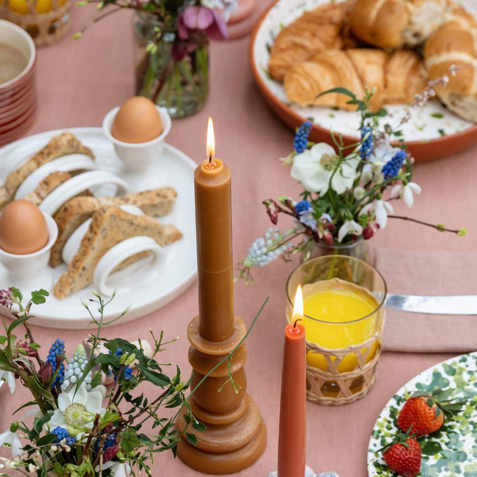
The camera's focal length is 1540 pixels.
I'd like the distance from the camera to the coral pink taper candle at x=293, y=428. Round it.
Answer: 101 cm.
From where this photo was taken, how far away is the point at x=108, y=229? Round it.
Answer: 125 cm.
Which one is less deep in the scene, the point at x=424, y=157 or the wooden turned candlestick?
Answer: The wooden turned candlestick.
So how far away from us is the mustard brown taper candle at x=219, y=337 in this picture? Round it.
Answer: 108 cm.
